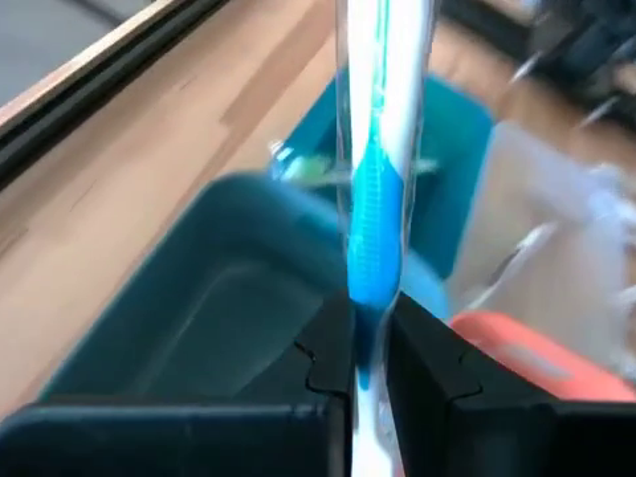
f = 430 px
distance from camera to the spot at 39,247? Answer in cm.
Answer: About 25.5 centimetres.
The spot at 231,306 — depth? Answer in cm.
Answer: About 26.9 centimetres.
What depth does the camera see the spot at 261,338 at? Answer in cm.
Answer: About 26.6 centimetres.
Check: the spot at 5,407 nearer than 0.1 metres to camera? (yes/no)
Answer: No.
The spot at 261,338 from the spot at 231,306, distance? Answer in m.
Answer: About 0.027 metres.
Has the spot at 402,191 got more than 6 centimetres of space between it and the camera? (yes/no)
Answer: Yes.
